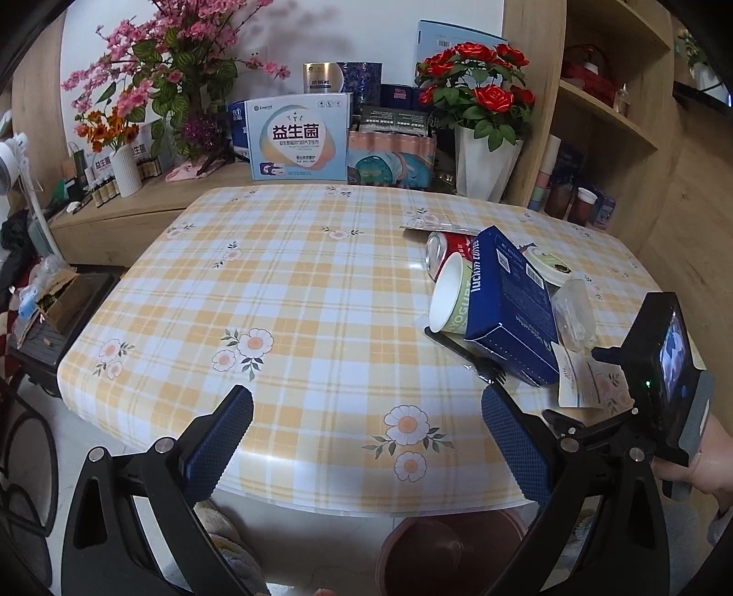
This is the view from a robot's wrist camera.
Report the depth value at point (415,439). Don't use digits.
Two hundred nineteen millimetres.

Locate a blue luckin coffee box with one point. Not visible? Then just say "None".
(513,303)

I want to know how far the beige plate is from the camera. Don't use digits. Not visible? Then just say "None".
None

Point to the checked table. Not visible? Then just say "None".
(284,294)

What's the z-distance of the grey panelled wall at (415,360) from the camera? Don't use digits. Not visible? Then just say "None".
None

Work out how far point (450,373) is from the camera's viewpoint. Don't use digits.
Two hundred sixty-eight millimetres.

